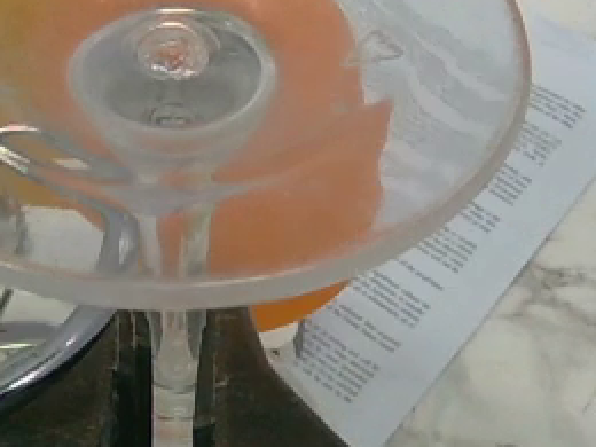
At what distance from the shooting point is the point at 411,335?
1.490 ft

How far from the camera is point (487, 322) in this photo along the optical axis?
1.504 ft

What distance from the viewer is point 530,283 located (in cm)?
46.9

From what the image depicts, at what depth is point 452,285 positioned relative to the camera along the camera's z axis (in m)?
0.468

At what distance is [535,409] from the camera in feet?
1.427

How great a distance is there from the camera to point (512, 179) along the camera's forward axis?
0.499 meters

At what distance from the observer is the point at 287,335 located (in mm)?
447

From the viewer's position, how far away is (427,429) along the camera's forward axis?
431 millimetres
